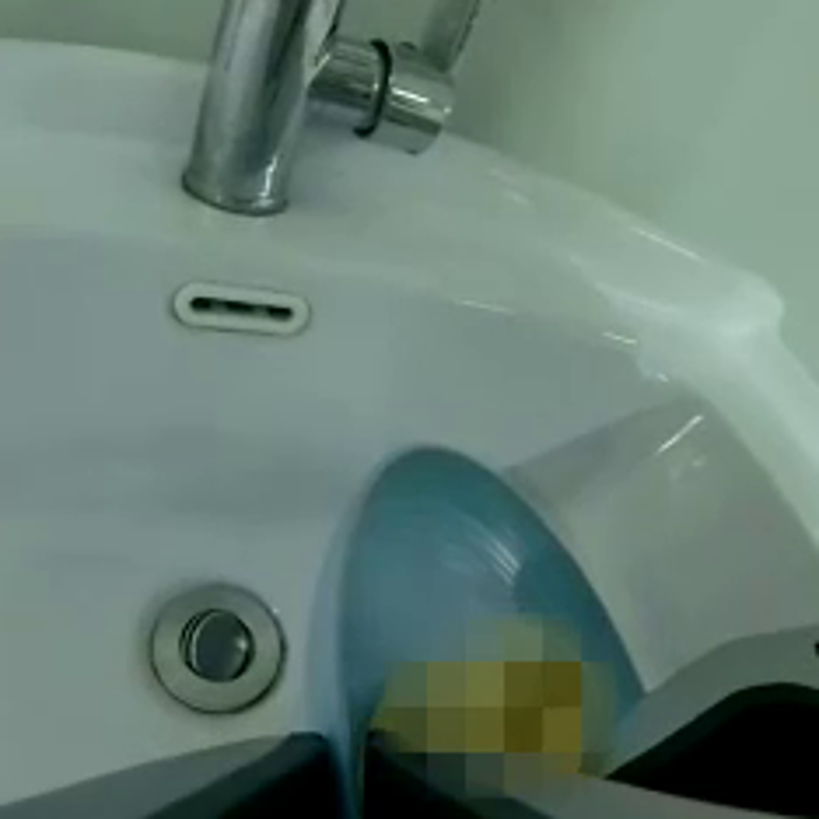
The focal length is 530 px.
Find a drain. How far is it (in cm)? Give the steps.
Position in the image: (215, 642)
Edges: (152, 649), (281, 649)
Size in the image = 281 − 152 = 129 px
Physical size ≈ 6.1 cm
Distance from the camera = focal length × physical size / size in the image = 530 × 6.1 / 129 = 25.1 cm
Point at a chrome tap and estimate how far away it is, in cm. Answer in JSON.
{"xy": [278, 71], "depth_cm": 16.8}
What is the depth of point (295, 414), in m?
0.242
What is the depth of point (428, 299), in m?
0.223
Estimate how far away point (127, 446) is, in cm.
22.8
